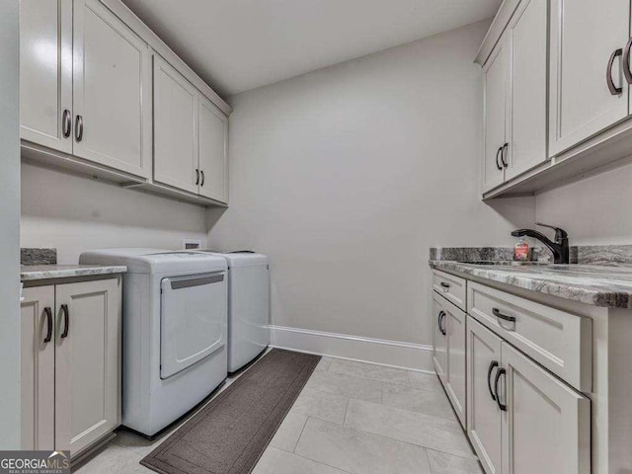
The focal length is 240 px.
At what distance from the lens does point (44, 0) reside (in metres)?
1.13

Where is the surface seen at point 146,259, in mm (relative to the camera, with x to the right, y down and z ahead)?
(-855, 112, 1234)

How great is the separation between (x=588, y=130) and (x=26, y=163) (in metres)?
2.57

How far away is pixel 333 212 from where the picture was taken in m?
2.16

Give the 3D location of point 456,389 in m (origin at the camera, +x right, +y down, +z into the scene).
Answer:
(0.74, 0.81, 1.29)

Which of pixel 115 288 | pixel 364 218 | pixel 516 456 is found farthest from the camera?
pixel 364 218

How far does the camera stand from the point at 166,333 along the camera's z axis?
1263mm

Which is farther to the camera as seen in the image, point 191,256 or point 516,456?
point 191,256

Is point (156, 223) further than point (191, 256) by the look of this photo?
Yes

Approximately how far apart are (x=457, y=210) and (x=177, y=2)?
2.39m

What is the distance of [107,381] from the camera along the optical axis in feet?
3.84

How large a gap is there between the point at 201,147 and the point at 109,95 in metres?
0.77

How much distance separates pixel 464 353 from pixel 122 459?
1.65 metres

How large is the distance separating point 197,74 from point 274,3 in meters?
1.03

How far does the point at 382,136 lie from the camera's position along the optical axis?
80.0 inches

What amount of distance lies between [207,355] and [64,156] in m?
1.34

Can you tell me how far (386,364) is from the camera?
1968mm

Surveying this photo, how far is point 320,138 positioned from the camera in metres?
2.21

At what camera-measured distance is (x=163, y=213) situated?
2145mm

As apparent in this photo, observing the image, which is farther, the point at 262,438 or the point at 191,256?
the point at 191,256

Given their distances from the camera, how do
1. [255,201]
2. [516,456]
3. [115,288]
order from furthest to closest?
[255,201]
[115,288]
[516,456]

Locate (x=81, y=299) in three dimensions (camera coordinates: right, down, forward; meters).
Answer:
(-1.03, 0.27, 1.07)

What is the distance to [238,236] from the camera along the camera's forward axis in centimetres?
249
